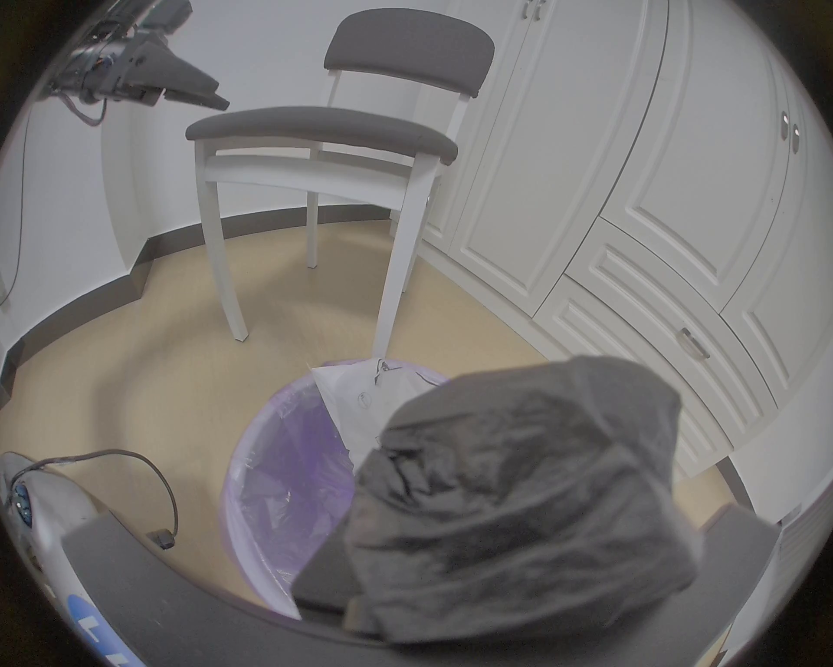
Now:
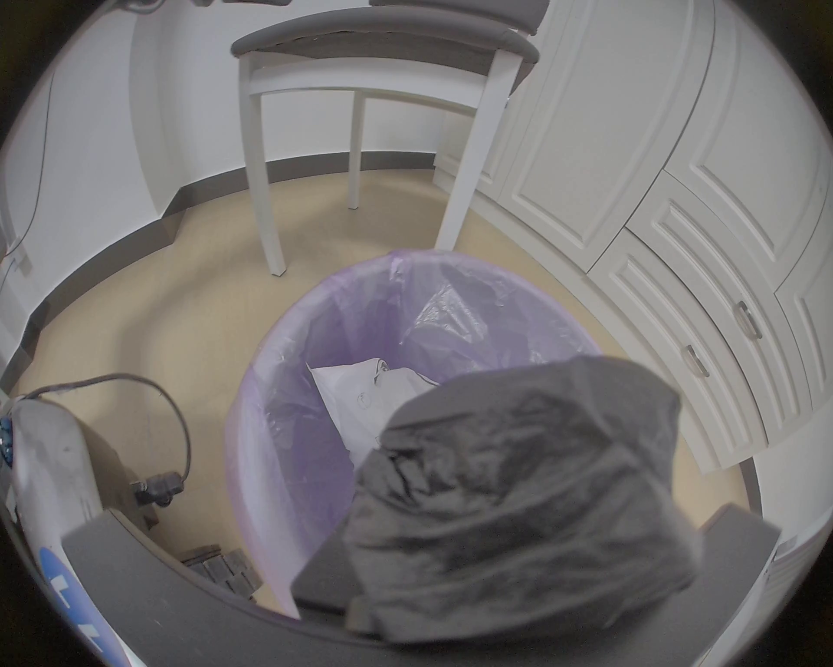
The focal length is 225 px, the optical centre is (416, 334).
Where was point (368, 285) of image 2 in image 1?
[305, 396]
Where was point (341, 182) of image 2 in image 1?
[300, 238]
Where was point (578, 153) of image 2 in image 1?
[518, 207]
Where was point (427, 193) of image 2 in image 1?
[383, 247]
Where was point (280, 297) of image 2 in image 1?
[243, 364]
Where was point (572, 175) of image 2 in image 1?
[514, 228]
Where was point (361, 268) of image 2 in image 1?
[299, 383]
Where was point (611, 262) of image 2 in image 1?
[554, 306]
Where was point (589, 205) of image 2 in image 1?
[530, 255]
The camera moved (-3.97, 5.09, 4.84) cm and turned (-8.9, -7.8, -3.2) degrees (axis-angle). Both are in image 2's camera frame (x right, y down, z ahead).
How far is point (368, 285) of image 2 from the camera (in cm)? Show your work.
Match in image 1: (305, 396)
Lens distortion: too large to triangulate
Depth by eye ≈ 14.4 cm
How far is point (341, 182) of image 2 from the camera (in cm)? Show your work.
Match in image 1: (300, 238)
Lens distortion: too large to triangulate
Depth by eye ≈ 79.2 cm
